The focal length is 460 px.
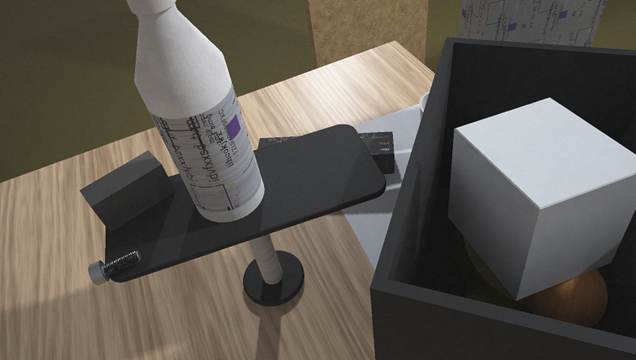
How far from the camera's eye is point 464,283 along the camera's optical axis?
51.7 cm

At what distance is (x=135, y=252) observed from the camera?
15.24 inches

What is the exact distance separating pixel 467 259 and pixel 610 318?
0.147 meters

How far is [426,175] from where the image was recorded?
42.3 centimetres

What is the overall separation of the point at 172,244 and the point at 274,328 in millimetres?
173

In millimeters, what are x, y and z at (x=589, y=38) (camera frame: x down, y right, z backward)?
(-185, 355, -595)

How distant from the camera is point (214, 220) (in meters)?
0.415

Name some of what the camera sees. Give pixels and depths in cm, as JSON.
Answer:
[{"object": "block", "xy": [128, 190], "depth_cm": 41.2}, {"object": "bolt", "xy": [104, 271], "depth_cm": 37.8}, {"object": "box", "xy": [541, 195], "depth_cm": 27.8}, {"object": "bottle", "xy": [196, 112], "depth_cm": 32.4}]

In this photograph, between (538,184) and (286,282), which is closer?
(538,184)

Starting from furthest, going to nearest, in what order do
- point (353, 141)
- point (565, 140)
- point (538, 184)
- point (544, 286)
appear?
point (353, 141) > point (544, 286) > point (565, 140) > point (538, 184)

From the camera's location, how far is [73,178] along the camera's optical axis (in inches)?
28.51

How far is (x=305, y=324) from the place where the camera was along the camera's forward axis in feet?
1.675

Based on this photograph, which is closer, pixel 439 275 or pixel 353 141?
pixel 353 141

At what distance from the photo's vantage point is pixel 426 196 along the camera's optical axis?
1.514ft

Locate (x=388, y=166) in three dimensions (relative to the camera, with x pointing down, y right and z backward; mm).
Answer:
(-19, 99, -636)

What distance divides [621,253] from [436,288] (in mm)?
183

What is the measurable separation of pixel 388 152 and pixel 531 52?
0.746 feet

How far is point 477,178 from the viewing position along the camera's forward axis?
33.1 cm
